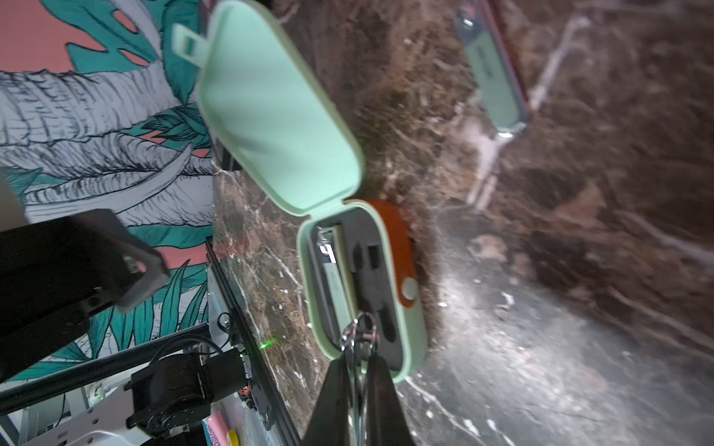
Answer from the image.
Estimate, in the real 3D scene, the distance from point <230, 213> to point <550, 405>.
44.6 centimetres

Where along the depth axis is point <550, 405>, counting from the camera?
10.7 centimetres

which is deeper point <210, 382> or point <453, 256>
point <210, 382>

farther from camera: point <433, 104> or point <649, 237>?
point <433, 104>

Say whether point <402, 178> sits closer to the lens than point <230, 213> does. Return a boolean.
true

